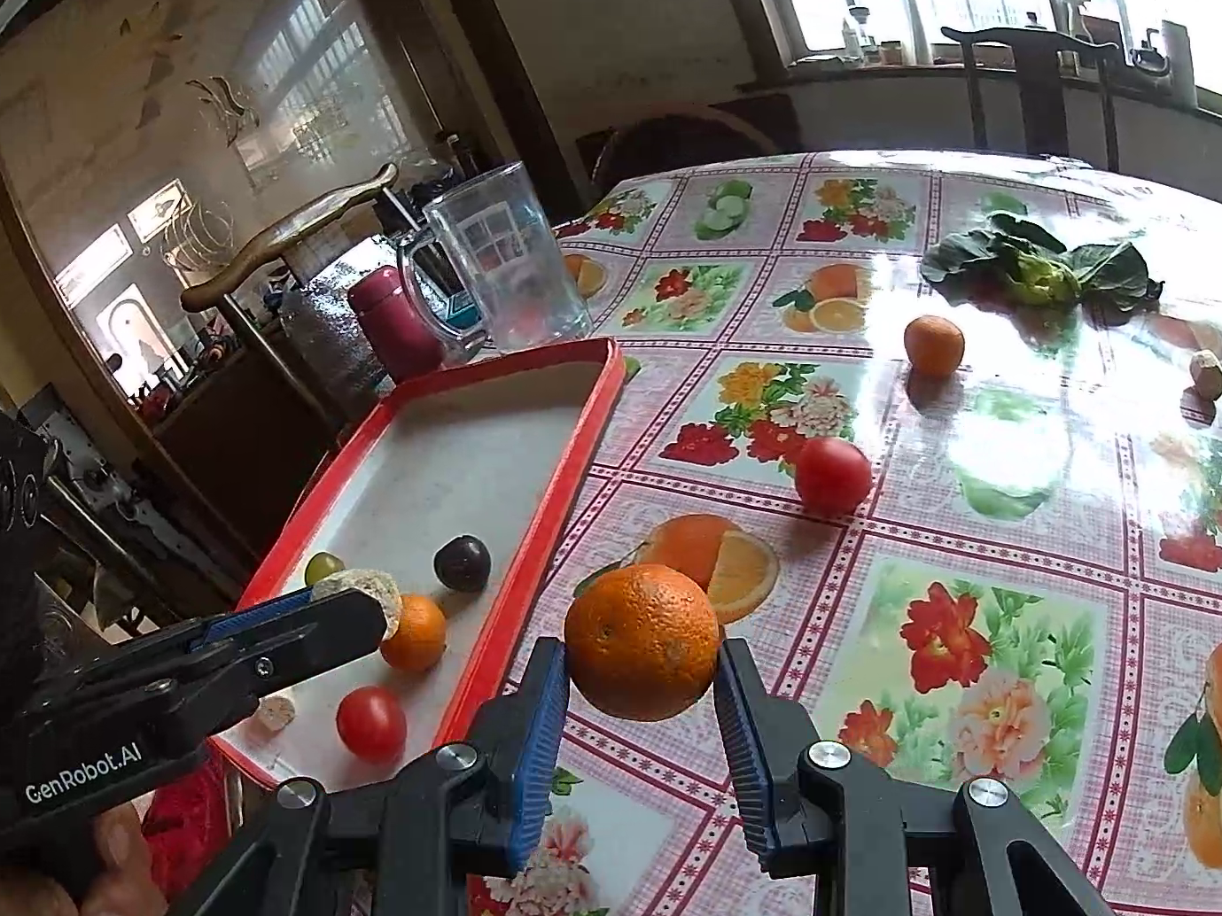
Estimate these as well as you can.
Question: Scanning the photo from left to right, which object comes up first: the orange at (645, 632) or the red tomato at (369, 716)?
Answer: the red tomato

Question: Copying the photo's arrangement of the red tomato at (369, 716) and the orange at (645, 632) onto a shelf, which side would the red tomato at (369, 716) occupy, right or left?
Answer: left

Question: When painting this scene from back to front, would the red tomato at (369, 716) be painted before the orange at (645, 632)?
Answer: yes

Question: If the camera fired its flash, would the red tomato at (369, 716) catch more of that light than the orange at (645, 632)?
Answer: no

